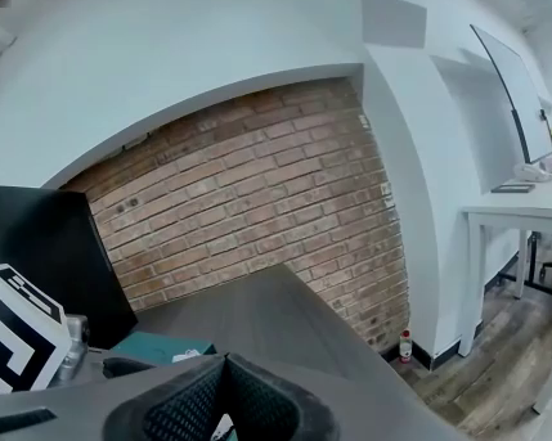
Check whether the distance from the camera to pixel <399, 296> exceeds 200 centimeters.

no

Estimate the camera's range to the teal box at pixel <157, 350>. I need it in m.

roughly 0.227 meters

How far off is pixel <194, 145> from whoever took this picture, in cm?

roughly 71.3 centimeters

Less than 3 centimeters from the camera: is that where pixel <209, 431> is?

no

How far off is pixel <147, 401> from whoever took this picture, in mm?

roughly 35 millimeters

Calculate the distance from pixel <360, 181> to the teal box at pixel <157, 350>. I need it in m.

roughly 0.903 meters

